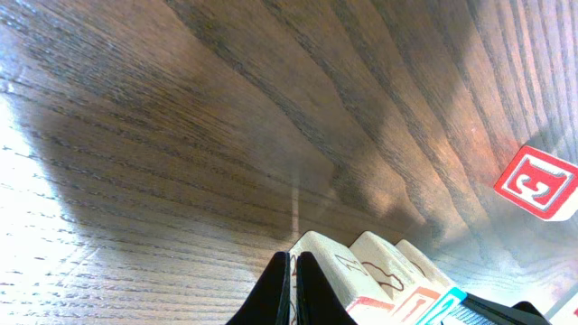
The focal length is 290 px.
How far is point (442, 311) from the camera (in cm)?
13.5
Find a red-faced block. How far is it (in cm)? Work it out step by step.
Pixel: (537, 184)
Edges: (528, 211), (557, 157)
Apparent size = sqrt((557 - 528)^2 + (211 - 157)^2) = 61 px
Physical size ≈ 3.0 cm
Distance = focal length * physical size / apparent size = 290 * 3.0 / 61 = 14.3 cm
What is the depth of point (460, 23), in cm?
9.0
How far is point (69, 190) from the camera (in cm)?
6.3
